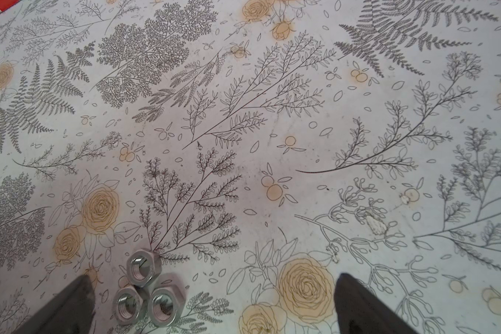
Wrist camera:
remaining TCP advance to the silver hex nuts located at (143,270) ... 3 inches.
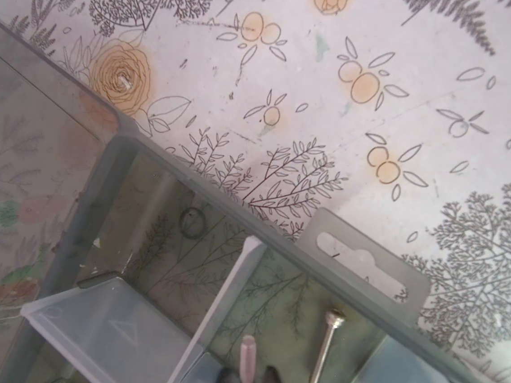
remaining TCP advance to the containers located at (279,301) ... 2 inches.
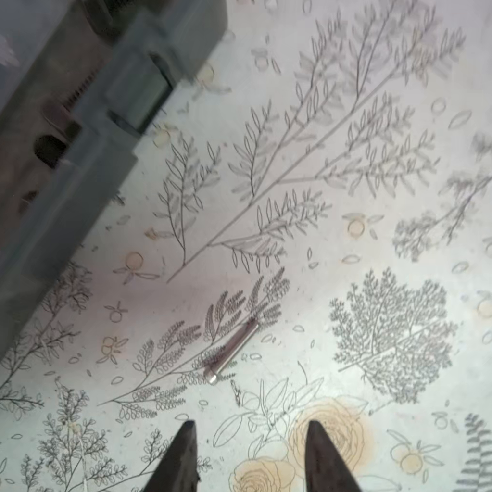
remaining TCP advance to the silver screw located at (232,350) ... 2 inches.
